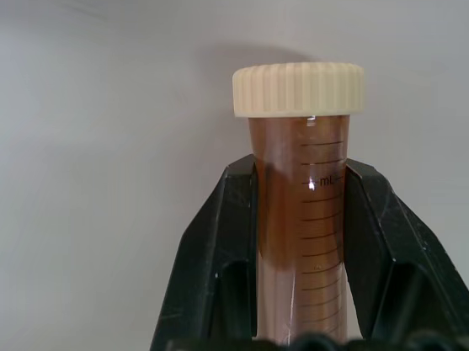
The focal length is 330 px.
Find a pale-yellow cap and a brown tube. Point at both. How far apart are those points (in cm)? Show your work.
Pale-yellow cap: pixel (299, 90), depth ≈ 7.9 cm
Brown tube: pixel (302, 225), depth ≈ 8.4 cm
Gap in the image plane ≈ 3.3 cm
Depth gap = 8.4 - 7.9 = 0.5 cm
Distance = √(gap in the image plane² + depth gap²) = √(3.3² + 0.5²) = 3.3 cm
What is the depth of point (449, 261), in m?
0.063
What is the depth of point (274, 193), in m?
0.085
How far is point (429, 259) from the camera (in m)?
0.062
